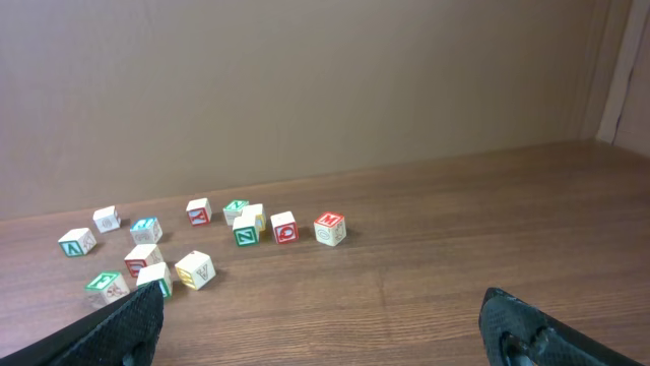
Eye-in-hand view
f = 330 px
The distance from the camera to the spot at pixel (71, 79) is 548 millimeters.
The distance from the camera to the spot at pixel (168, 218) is 566 millimeters.
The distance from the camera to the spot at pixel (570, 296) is 309 millimeters.
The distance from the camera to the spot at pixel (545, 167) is 549 millimeters.
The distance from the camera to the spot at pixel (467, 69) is 572 millimeters.
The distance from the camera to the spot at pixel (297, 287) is 370 millimeters.
